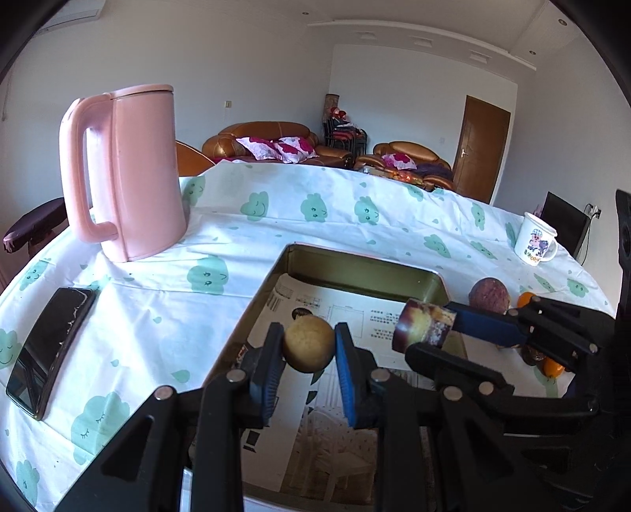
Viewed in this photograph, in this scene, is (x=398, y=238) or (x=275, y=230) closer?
(x=275, y=230)

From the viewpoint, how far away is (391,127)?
3590 millimetres

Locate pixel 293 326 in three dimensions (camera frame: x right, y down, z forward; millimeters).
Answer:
(-7, 26, 110)

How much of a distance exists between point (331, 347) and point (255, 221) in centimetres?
26.9

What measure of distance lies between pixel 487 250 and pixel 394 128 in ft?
13.84

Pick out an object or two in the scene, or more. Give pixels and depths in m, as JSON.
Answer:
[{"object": "round yellow fruit", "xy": [309, 343], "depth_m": 0.102}, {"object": "tin tray", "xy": [394, 271], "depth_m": 0.213}]

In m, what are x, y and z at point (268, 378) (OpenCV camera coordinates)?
(-0.014, 0.039, 0.079)

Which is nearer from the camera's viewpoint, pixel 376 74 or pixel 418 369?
pixel 418 369

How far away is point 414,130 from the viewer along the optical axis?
341.1 cm

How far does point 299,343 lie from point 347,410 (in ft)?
0.13

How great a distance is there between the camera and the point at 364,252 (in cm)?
29.4

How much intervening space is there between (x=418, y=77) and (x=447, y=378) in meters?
4.77

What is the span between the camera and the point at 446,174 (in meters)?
2.99

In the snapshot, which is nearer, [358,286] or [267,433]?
[267,433]

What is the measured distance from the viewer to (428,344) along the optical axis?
0.350 ft

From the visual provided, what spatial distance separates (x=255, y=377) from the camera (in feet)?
0.25

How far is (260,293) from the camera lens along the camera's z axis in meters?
0.16

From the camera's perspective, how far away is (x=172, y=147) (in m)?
0.24
